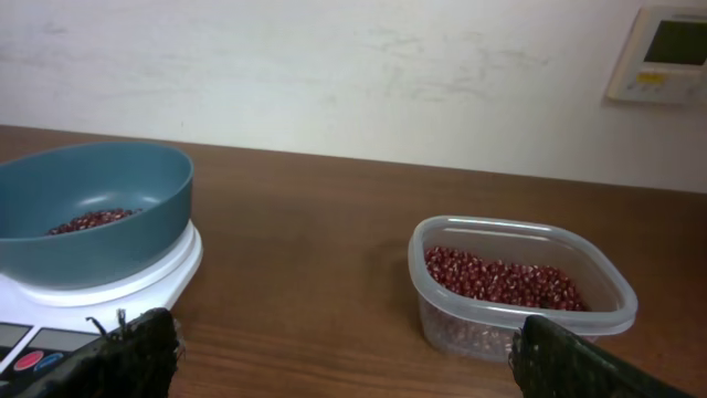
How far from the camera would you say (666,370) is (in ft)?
0.957

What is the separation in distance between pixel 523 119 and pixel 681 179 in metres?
0.289

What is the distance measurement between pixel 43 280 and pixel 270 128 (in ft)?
1.359

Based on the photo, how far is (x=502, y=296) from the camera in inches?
11.98

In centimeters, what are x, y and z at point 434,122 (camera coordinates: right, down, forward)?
(13.7, -12.4, 58.4)

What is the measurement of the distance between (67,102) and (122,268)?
538 millimetres

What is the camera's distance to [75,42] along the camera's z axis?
582 mm

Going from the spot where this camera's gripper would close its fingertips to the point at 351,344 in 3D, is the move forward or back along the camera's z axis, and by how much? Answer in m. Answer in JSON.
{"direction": "forward", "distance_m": 0.200}

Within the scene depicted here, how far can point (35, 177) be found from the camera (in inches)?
12.84

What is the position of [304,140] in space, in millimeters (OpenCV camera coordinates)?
(-80, -99, 623)

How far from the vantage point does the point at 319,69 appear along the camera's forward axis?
56.4 centimetres

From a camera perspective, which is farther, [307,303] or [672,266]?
[672,266]

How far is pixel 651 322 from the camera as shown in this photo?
1.106ft

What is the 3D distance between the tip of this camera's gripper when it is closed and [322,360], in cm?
20.7

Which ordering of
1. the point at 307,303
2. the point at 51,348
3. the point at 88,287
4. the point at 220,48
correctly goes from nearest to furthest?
1. the point at 51,348
2. the point at 88,287
3. the point at 307,303
4. the point at 220,48

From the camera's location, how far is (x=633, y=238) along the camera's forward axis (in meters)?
0.463

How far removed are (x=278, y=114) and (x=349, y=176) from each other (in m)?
0.165

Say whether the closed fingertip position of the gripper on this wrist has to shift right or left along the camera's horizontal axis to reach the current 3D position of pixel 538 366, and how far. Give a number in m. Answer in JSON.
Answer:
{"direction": "right", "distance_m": 0.046}

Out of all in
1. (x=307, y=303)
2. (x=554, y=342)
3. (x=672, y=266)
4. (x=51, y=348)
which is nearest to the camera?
(x=554, y=342)

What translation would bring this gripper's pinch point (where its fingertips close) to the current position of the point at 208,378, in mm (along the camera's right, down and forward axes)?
(-104, 97, 166)

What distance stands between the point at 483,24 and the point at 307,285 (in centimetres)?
43.7

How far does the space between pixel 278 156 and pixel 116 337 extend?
55.7cm

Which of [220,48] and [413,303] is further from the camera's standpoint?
[220,48]

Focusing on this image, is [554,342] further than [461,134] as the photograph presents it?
No

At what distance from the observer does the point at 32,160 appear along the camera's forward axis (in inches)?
12.74

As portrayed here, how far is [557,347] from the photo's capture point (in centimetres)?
7.8

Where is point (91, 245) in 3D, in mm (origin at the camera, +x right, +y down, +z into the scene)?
(-177, 33, 242)
